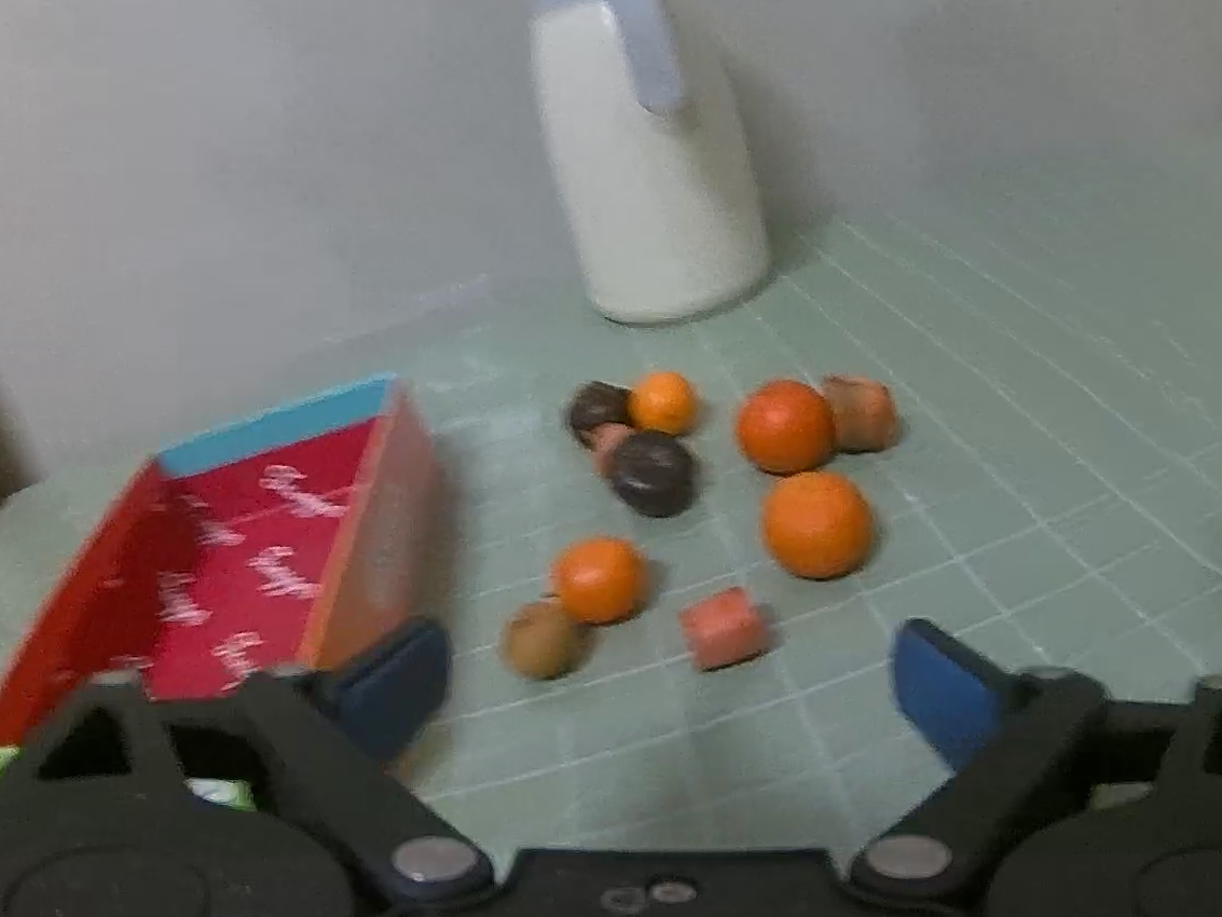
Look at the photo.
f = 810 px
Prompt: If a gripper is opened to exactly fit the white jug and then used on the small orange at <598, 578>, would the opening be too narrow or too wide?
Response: Too wide

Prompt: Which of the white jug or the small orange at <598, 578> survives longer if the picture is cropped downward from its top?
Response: The small orange

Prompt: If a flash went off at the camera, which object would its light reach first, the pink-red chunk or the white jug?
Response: The pink-red chunk

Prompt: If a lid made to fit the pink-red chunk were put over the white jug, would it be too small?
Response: Yes

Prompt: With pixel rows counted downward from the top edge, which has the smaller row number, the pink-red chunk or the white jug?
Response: The white jug

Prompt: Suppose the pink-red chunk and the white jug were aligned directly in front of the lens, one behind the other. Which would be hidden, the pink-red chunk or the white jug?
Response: The white jug

